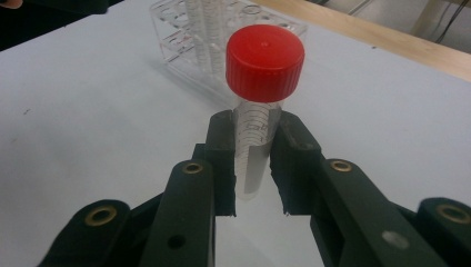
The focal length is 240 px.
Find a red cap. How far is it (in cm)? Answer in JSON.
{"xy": [266, 49], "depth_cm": 5.5}
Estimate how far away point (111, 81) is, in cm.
30.2
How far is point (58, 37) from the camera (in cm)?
36.8
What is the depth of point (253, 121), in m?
0.076
